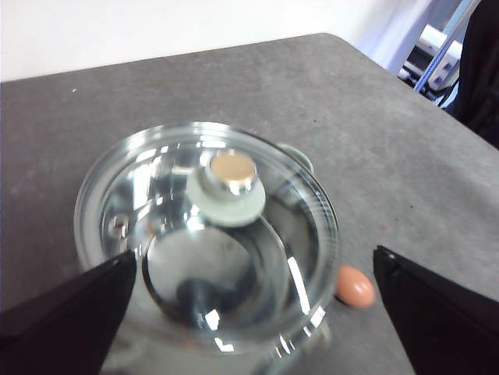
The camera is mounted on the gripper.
If the gripper's fingertips are the origin and the axes are the camera's (x right, y down, z forward), what are the small brown-orange egg's coordinates in metres?
(0.122, 0.094, 0.303)

hey, could you tell me where the lid is compared to the gripper's fingertips? i'd like x, y, z in metres, with the camera's axes being x right, y down, z forward.
(-0.005, 0.070, 0.298)

